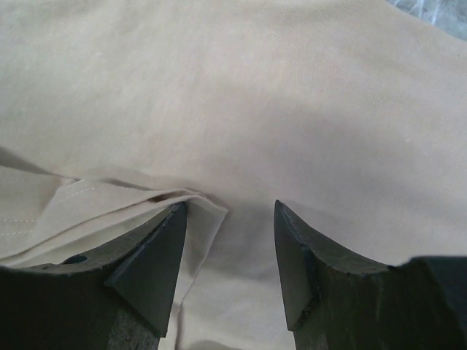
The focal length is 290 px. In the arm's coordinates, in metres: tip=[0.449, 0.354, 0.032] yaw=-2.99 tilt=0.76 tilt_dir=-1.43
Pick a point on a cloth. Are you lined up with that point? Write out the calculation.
Cloth: at (323, 106)
Spot straight below the gripper: (229, 204)
Error right in the image ≈ 0.051 m
Error up in the image ≈ 0.054 m
Image right, in the arm's axes = (cos(yaw), sin(yaw)) = (cos(-2.99), sin(-2.99)) = (-0.989, -0.151)
Image up, in the arm's axes = (-sin(yaw), cos(yaw)) = (0.151, -0.989)
Move = error right × image right + error up × image up = 0.051 × (-0.989, -0.151) + 0.054 × (0.151, -0.989) = (-0.042, -0.061) m
Target = tip + move = (0.449, 0.354) + (-0.042, -0.061) = (0.407, 0.293) m
Distance to move = √((-0.042)² + (-0.061)²) = 0.074 m
Lined up (within 0.02 m)? 0.074 ≥ 0.02, so no
